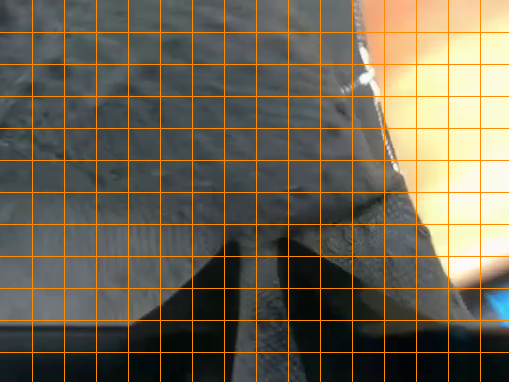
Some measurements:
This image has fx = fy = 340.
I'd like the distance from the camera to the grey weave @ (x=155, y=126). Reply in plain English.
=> 104 millimeters.
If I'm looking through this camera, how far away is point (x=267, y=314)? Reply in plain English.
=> Roughly 114 millimeters.
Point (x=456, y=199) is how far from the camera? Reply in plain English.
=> The camera is 130 millimeters from point (x=456, y=199).
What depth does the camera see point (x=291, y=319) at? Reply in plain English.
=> Approximately 87 millimeters.
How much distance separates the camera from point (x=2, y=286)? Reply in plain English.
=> 116 millimeters, roughly.
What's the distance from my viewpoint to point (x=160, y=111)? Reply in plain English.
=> Point (x=160, y=111) sits about 103 millimeters away.
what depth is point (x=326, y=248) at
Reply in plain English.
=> About 115 millimeters from the camera.
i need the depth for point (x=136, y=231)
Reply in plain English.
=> Its depth is about 116 millimeters.
